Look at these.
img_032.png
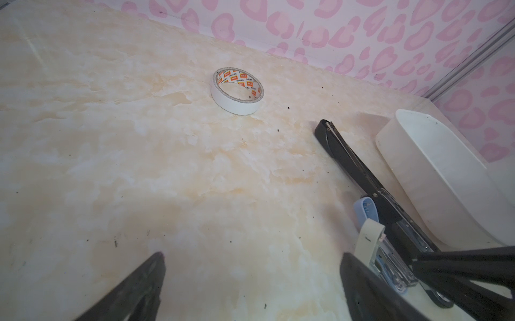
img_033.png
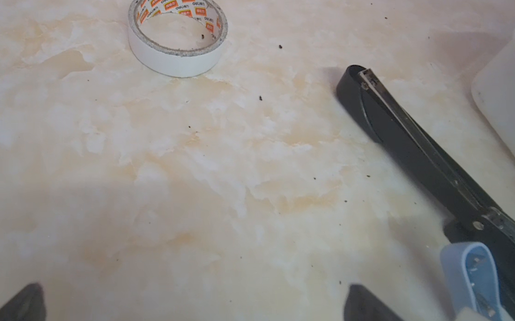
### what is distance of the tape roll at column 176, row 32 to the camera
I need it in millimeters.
287 mm.

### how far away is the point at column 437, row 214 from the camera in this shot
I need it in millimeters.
285 mm.

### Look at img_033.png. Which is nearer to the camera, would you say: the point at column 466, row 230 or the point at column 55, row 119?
The point at column 55, row 119.

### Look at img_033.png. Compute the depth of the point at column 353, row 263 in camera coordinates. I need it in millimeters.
240 mm.

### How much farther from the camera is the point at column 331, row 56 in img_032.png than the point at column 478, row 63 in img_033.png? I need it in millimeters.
125 mm.

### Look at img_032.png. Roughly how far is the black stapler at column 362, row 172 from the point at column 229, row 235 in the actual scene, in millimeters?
225 mm.

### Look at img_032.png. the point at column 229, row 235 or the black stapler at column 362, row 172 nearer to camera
The point at column 229, row 235.

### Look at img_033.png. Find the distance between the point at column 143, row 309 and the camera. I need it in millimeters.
181 mm.

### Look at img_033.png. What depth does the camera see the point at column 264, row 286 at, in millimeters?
212 mm.

